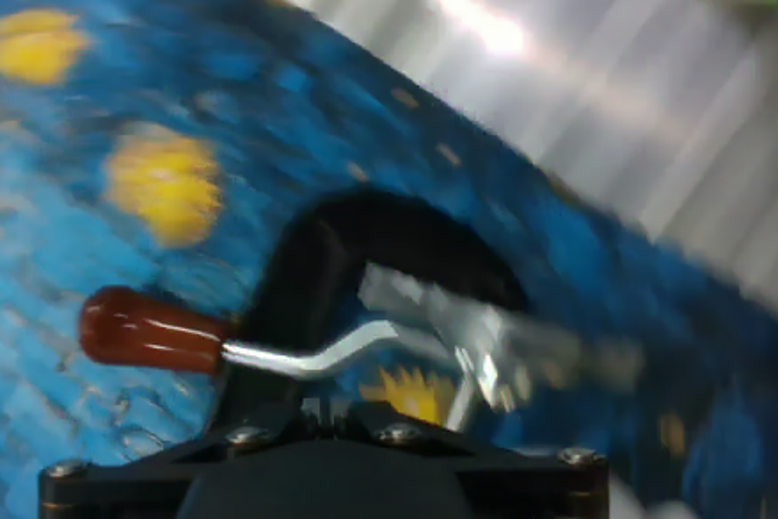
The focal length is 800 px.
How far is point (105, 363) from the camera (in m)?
0.426
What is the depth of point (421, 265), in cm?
43.4
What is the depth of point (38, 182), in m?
0.447
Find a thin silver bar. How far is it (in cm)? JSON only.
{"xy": [379, 335], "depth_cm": 41.4}
